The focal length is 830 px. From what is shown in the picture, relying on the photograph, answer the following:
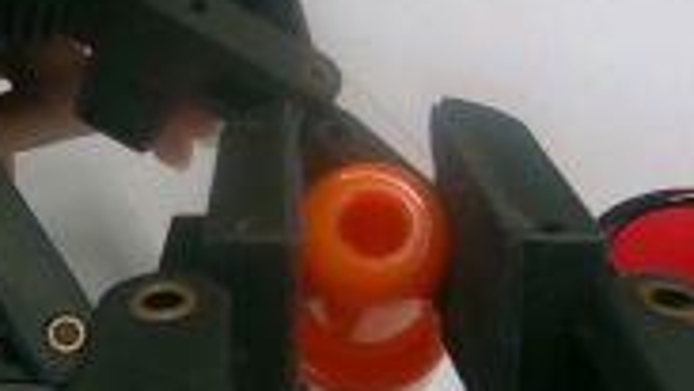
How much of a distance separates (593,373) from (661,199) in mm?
174

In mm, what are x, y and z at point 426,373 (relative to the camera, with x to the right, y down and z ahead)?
(9, 21, 100)

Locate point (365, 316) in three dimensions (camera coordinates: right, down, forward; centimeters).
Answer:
(0.2, 1.3, 9.5)

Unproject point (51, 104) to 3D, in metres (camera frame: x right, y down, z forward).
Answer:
(-0.062, -0.019, 0.167)

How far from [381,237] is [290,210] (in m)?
0.019

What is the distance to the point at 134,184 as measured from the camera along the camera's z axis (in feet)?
0.869

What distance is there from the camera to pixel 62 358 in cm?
10.8

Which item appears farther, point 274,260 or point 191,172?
point 191,172

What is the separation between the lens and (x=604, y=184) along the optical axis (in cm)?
25.9

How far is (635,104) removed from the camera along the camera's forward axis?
11.20 inches

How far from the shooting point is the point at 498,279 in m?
0.079

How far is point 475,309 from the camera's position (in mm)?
86

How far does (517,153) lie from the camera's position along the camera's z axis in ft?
0.299

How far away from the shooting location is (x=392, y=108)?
288mm

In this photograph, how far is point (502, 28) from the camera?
320mm

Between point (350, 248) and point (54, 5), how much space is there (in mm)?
69

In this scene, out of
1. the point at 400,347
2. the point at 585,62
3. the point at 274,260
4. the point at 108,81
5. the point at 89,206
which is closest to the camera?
the point at 274,260

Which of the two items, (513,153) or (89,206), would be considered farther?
(89,206)

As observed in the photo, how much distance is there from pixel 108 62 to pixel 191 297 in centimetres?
8.3

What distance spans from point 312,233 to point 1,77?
0.102 metres

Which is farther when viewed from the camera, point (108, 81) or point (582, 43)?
point (582, 43)

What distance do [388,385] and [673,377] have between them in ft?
0.135

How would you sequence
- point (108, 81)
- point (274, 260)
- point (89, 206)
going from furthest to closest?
1. point (89, 206)
2. point (108, 81)
3. point (274, 260)
